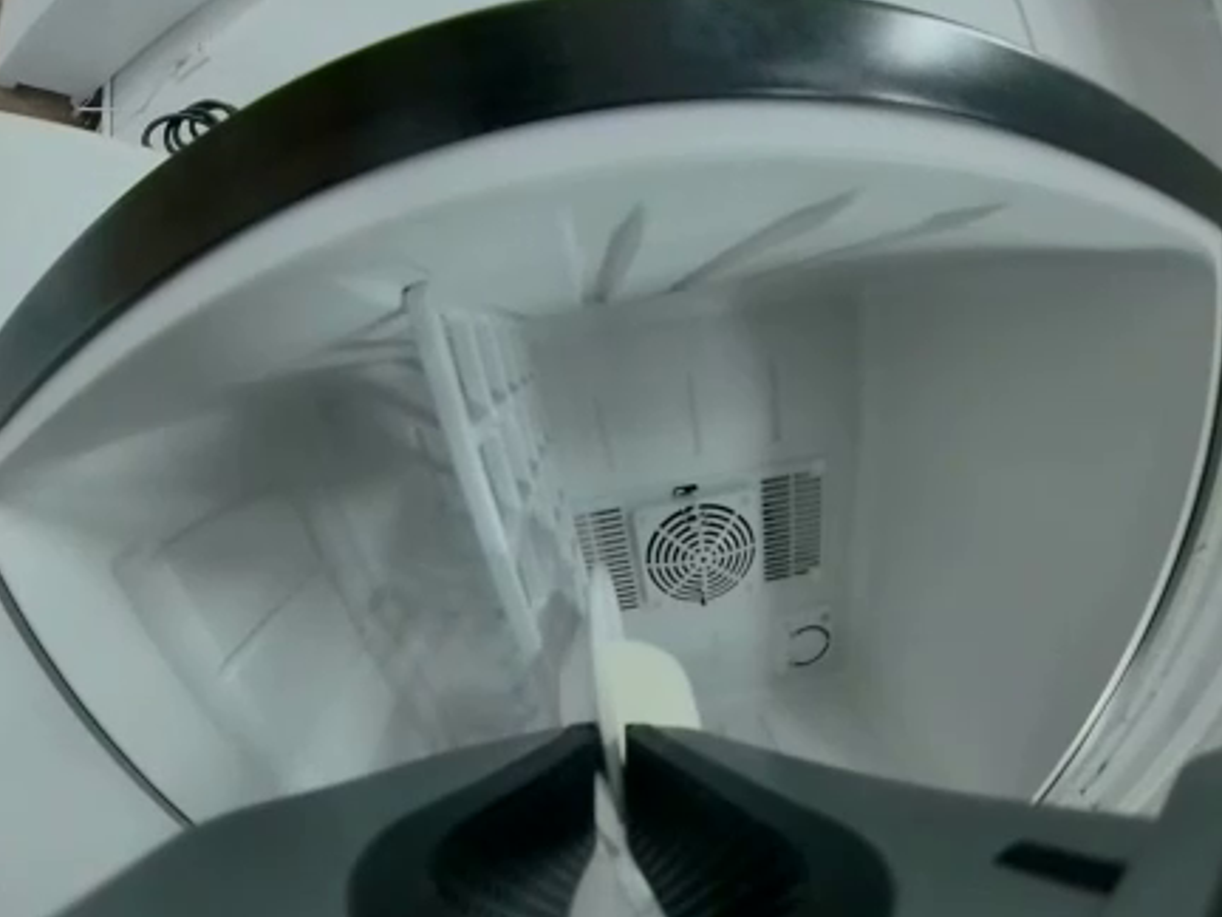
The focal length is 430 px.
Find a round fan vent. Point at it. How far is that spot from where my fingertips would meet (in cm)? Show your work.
Where the fingertips would meet: pixel (644, 712), depth ≈ 11.0 cm
Round fan vent: pixel (702, 550), depth ≈ 29.6 cm
Ahead = object depth - fingertip depth = 29.6 - 11.0 = 18.6 cm
Right of the fingertips ≈ 5.4 cm
Down from the fingertips ≈ -2.9 cm
Distance = sqrt(ahead^2 + right^2 + down^2) = sqrt(18.6^2 + 5.4^2 + (-2.9)^2) = 19.6 cm
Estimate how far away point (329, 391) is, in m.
0.24
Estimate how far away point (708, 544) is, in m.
0.29
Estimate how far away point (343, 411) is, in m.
0.25
